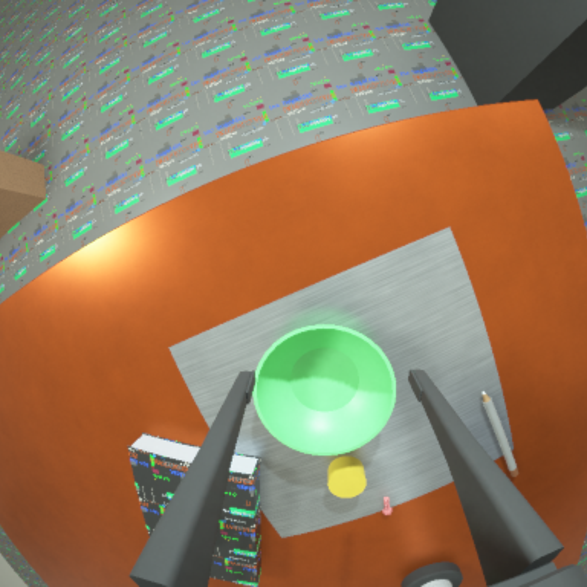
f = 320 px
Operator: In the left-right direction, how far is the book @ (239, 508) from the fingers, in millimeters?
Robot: 88mm left.
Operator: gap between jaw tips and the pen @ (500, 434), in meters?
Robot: Approximately 0.251m.
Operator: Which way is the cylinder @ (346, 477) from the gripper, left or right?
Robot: Right.
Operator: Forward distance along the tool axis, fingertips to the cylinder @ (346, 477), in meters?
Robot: Approximately 0.069m.
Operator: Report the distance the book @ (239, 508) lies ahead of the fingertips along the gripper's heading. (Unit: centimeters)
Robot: Approximately 5.5cm.
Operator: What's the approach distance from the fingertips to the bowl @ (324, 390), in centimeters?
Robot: Approximately 11.0cm.
